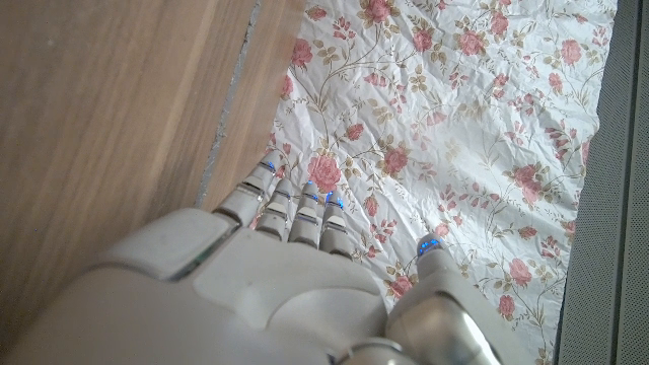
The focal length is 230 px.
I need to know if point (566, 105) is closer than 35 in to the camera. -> Yes.
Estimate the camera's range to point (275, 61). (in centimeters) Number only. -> 39.6
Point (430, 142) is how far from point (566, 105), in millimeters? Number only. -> 389
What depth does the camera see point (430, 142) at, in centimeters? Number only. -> 55.0
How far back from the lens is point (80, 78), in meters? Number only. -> 0.094
